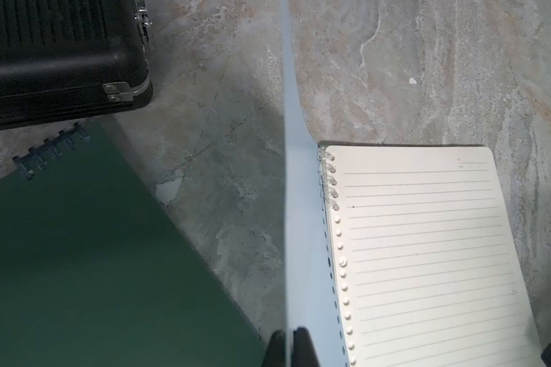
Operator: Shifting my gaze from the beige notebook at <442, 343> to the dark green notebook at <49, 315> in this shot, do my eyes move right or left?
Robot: Left.
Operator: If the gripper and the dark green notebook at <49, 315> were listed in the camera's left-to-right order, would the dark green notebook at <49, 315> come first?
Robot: Yes.
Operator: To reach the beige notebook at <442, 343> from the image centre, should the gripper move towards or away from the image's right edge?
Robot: Towards.
